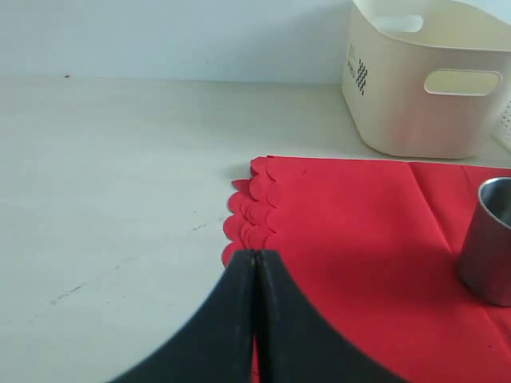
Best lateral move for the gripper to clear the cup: left.
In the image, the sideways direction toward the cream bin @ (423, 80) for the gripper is right.
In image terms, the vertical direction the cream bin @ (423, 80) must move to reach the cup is down.
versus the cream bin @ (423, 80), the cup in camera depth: closer
